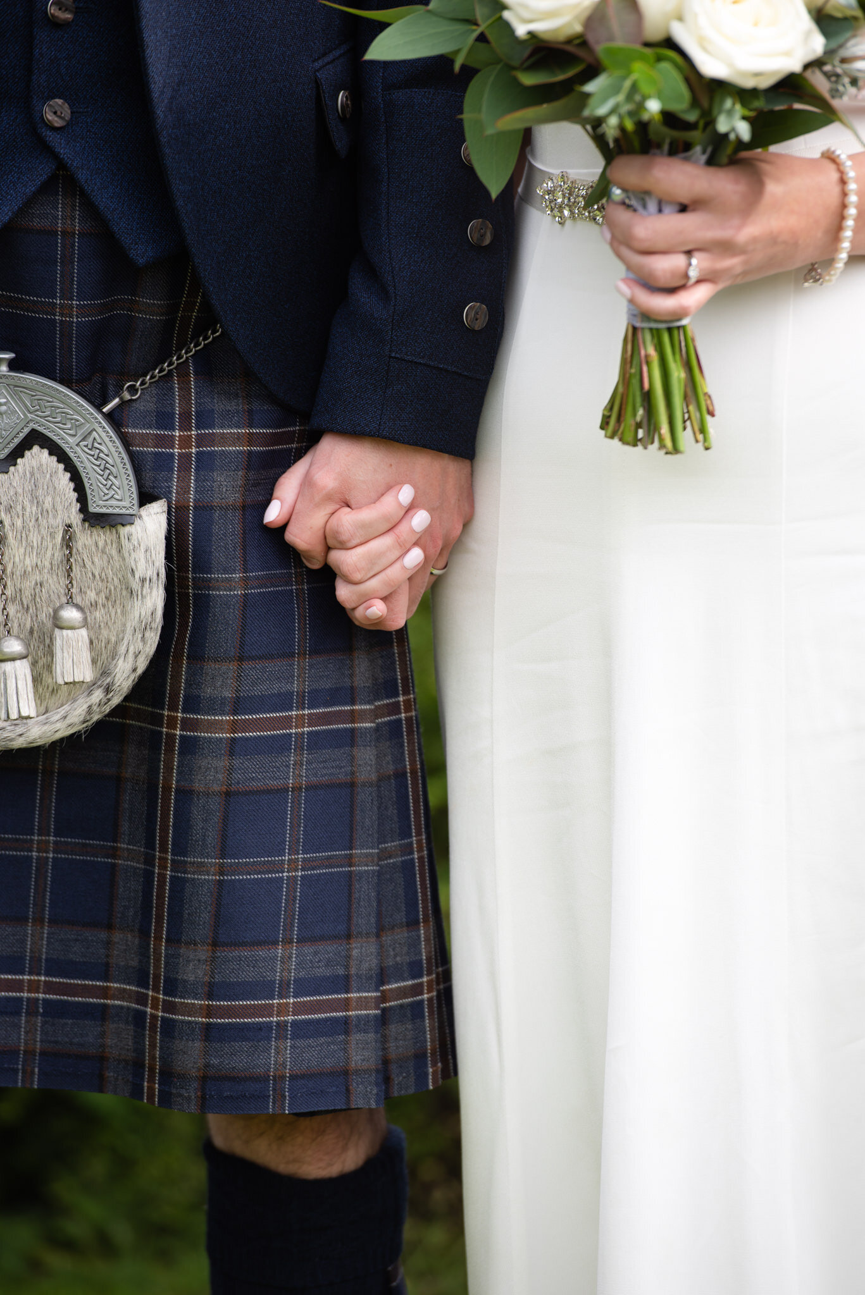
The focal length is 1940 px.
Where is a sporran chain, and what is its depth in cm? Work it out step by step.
Position in the image: (162, 369)
Edge pixels: (102, 412), (221, 328)
Apparent size = √((221 - 102)² + (412 - 328)²) = 146 px
True size ≈ 9.2 cm
Depth = focal length · true size / apparent size = 1940 · 9.2 / 146 = 122.2 cm
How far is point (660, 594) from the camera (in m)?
1.178
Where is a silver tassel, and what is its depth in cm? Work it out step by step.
Position in the image: (71, 645)
Edge pixels: (68, 602), (74, 683)
Apparent size = √((74 - 68)² + (683 - 602)²) = 81 px
True size ≈ 4.9 cm
Depth = focal length · true size / apparent size = 1940 · 4.9 / 81 = 117.4 cm
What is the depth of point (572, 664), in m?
1.229
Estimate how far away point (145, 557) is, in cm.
119.2
